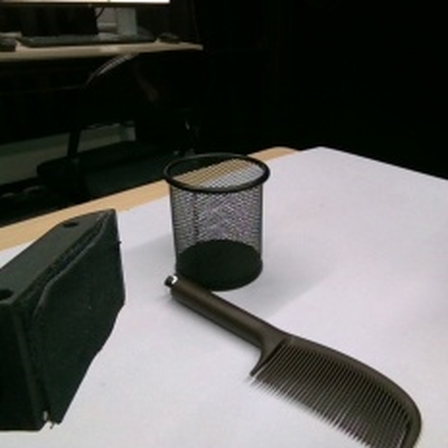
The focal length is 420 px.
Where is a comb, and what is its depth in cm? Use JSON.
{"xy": [302, 371], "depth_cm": 27.9}
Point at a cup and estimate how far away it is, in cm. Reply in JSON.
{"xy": [223, 217], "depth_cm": 33.5}
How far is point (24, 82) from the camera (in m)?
1.69
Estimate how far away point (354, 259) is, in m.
0.42
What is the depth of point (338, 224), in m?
0.49
